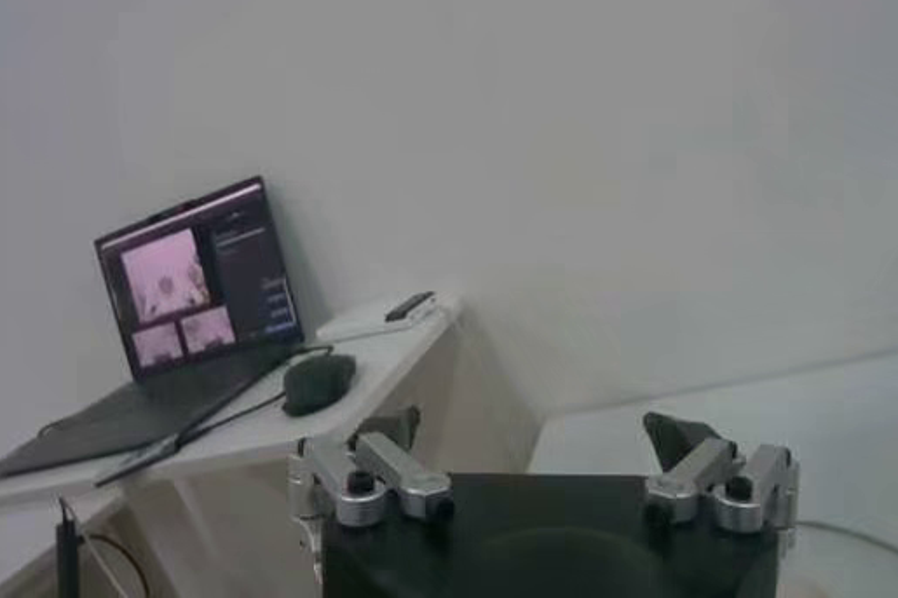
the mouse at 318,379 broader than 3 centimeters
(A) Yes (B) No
A
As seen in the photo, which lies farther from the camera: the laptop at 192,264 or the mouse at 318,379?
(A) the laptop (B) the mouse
A
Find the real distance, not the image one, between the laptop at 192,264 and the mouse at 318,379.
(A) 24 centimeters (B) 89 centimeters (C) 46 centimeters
C
